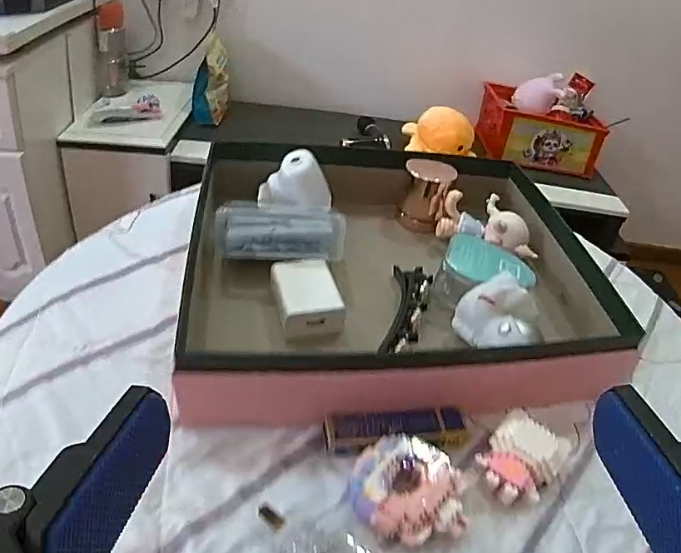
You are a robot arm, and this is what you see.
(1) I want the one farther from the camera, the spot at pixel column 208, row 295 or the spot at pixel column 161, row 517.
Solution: the spot at pixel column 208, row 295
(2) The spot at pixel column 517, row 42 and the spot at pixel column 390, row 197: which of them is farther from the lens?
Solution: the spot at pixel column 517, row 42
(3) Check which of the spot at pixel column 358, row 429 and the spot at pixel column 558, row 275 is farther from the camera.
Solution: the spot at pixel column 558, row 275
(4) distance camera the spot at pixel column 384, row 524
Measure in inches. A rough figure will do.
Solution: ~9 in
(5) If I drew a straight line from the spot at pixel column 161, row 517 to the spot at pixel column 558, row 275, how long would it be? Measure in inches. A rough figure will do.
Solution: ~13 in
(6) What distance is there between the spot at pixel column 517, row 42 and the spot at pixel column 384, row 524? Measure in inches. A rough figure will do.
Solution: ~55 in
